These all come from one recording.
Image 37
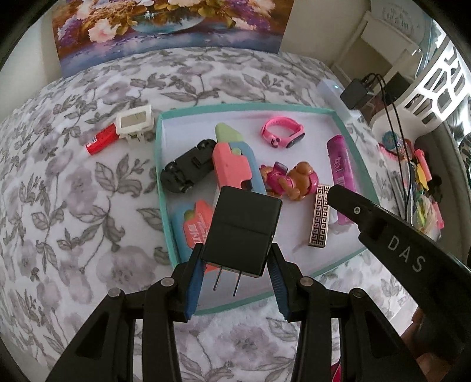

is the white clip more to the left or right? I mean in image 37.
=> left
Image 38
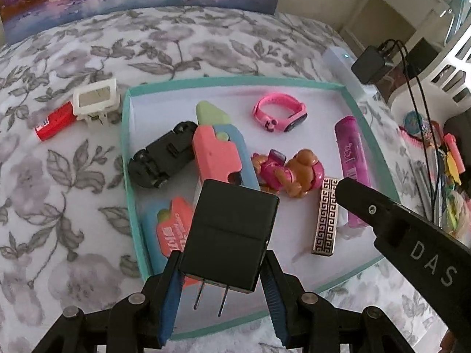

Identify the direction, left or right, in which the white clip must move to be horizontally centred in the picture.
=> right
